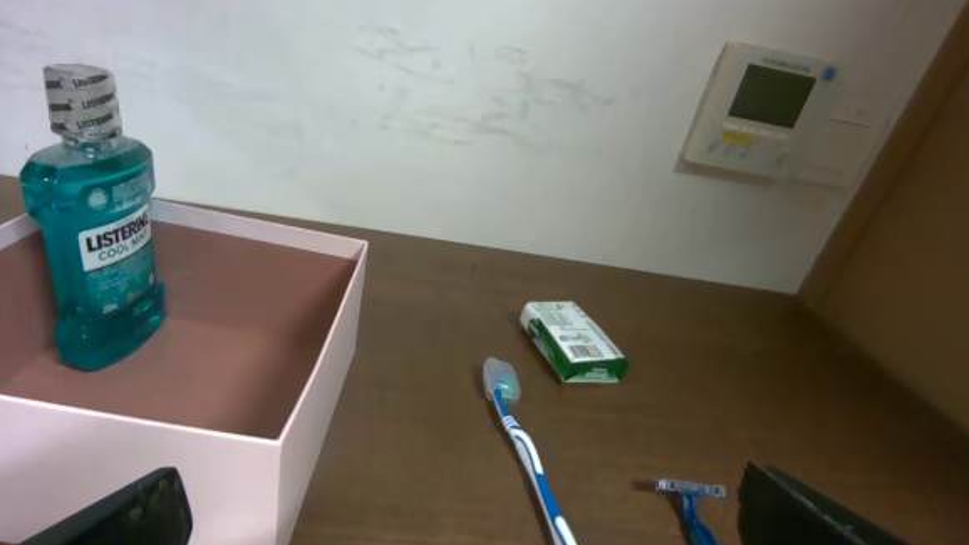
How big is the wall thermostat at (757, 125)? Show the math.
Physical size ≈ 12.8 cm
Opposite edges: (747, 173), (774, 50)
Apparent size = √((774 - 747)² + (173 - 50)²) = 126 px
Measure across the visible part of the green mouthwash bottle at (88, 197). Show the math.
Physical size ≈ 17.3 cm
Opposite edges: (77, 65), (103, 366)
Apparent size = √((103 - 77)² + (366 - 65)²) = 302 px
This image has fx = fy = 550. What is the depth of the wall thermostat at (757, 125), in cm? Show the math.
Depth = focal length · physical size / apparent size = 550 · 12.8 / 126 = 55.9 cm
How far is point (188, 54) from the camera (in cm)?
51.9
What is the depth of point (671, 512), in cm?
33.4
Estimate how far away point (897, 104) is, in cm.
59.7
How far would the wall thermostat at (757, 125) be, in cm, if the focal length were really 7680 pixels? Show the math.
Depth = focal length · physical size / apparent size = 7680 · 12.8 / 126 = 780.2 cm
